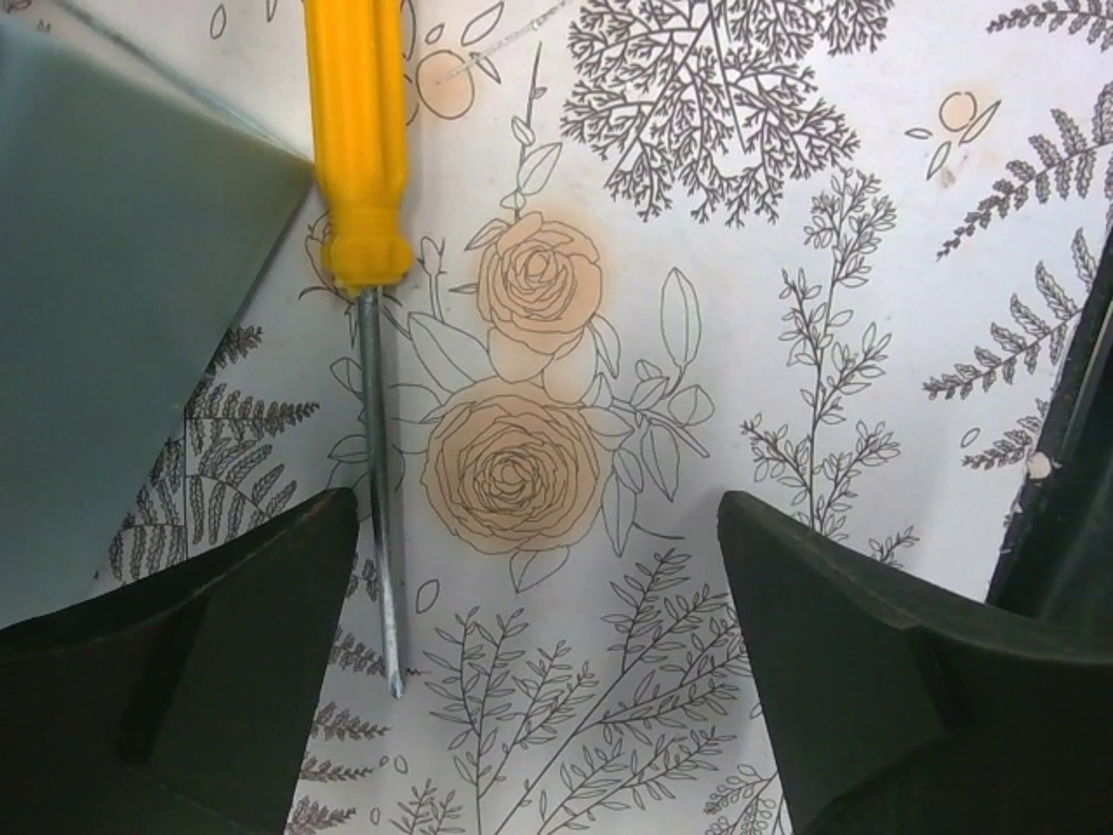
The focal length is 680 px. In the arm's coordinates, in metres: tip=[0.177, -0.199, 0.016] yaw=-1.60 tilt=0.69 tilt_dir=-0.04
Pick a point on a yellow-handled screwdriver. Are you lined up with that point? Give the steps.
Yellow-handled screwdriver: at (353, 35)
Going straight down, the gripper lands at: (536, 503)
Offset right in the image ≈ -0.032 m
Offset up in the image ≈ 0.090 m
Image right, in the arm's axes = (cos(yaw), sin(yaw)) = (cos(-1.60), sin(-1.60)) = (-0.029, -1.000)
Image up, in the arm's axes = (-sin(yaw), cos(yaw)) = (1.000, -0.029)
Move = offset right × image right + offset up × image up = -0.032 × (-0.029, -1.000) + 0.090 × (1.000, -0.029) = (0.091, 0.029) m
Target = tip + move = (0.177, -0.199) + (0.091, 0.029) = (0.268, -0.170) m
Distance to move = √(0.091² + 0.029²) = 0.096 m
Lined up (within 0.02 m)? 0.096 ≥ 0.02, so no
